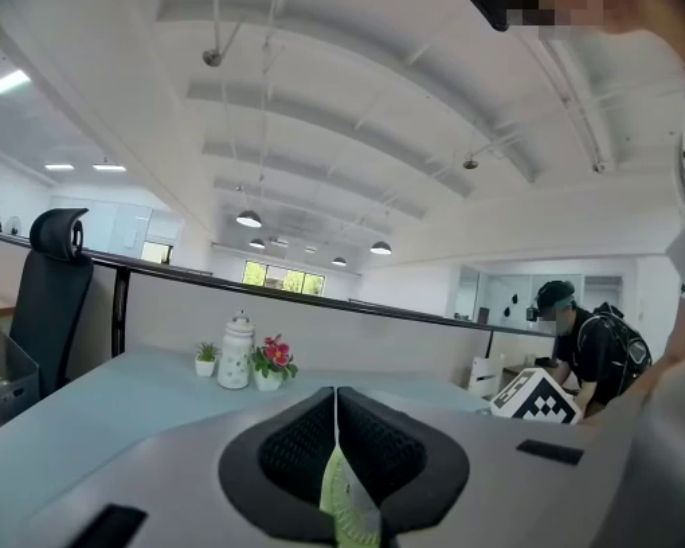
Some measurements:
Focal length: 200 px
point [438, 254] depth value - 4.66 m.
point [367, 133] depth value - 3.08 m.
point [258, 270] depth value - 5.60 m.
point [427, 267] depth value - 5.03 m.
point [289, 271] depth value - 5.85 m.
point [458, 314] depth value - 4.57 m.
